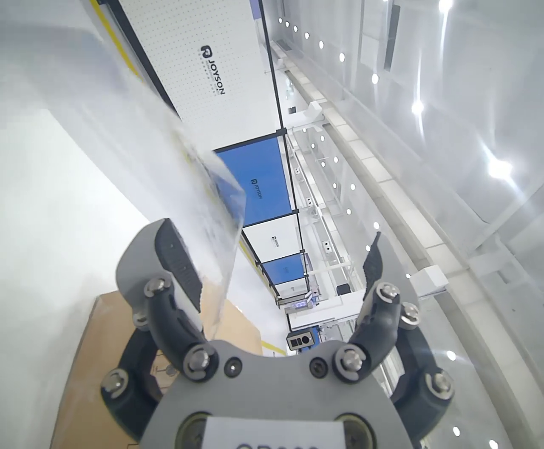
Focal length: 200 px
A string stretched from the spot at pixel [153, 271] to the spot at pixel [215, 10] would measure 7.3 feet.
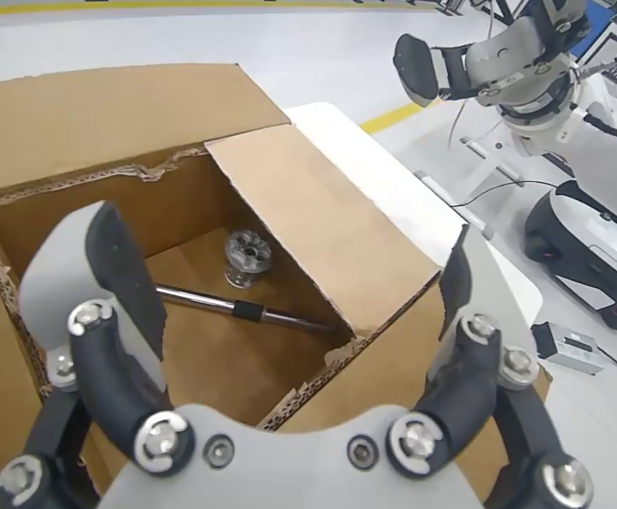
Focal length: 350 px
A string stretched from the thin metal rod at pixel [234, 308] to the spot at pixel [474, 165] would measure 7.5 feet.
